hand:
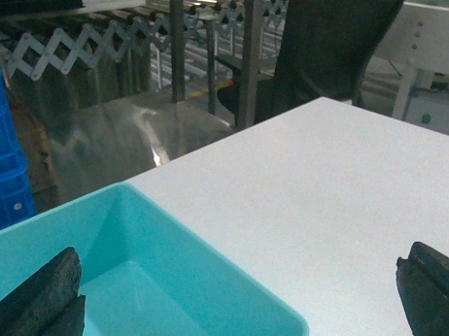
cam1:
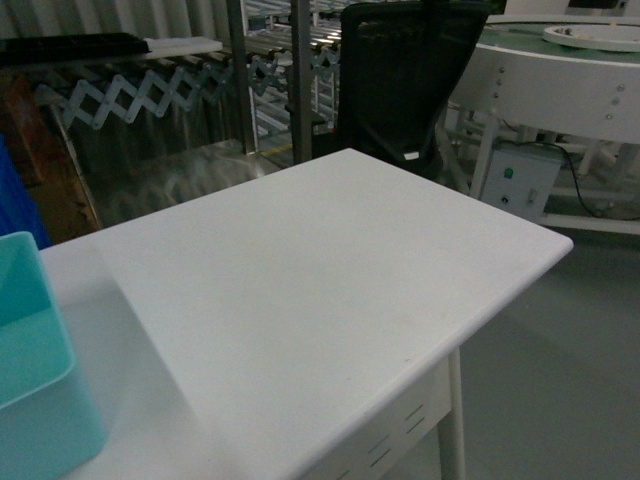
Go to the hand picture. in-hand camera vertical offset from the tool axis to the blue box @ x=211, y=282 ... 18.1 cm down
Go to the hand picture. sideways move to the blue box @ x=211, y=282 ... 0.7 cm left
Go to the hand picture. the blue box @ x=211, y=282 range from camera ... 32.8 cm
